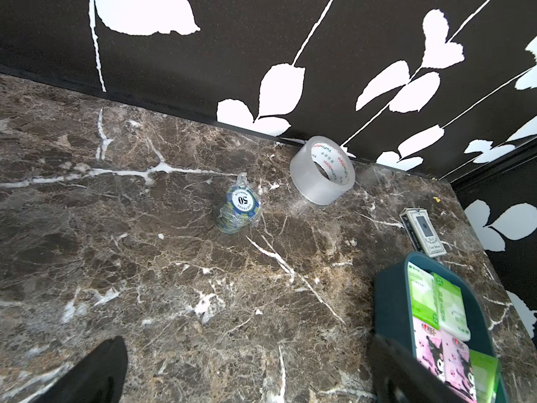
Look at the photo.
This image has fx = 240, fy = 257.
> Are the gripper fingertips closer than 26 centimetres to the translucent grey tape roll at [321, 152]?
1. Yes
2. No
2.
